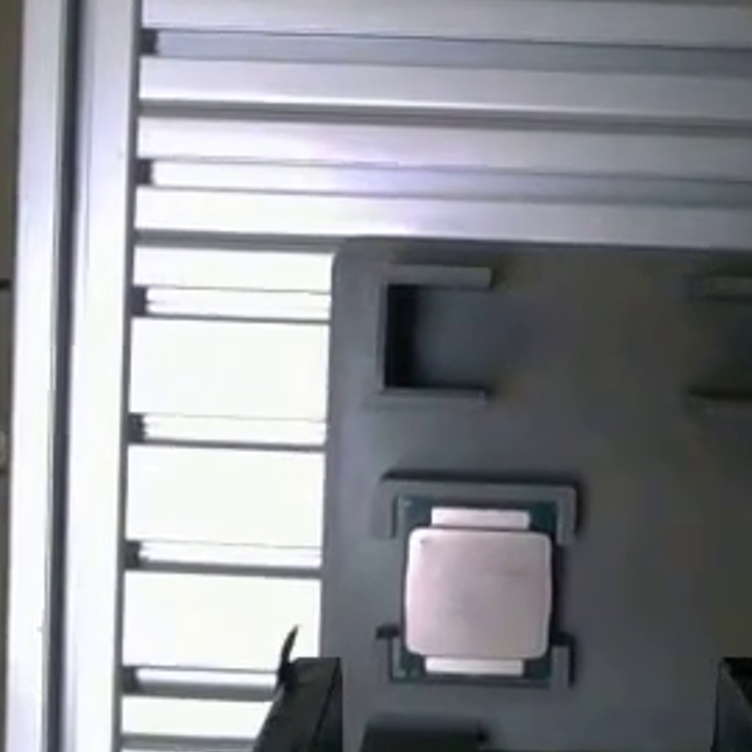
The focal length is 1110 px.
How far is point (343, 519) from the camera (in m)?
0.33
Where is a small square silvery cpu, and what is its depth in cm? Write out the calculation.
Location: (477, 583)
Opposite edges: (405, 598), (552, 598)
Apparent span = 552 - 405 = 147 px
Physical span ~ 4.3 cm
Depth = focal length * physical span / apparent span = 1110 * 4.3 / 147 = 32.5 cm
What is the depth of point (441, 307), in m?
0.33
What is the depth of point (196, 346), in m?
0.34
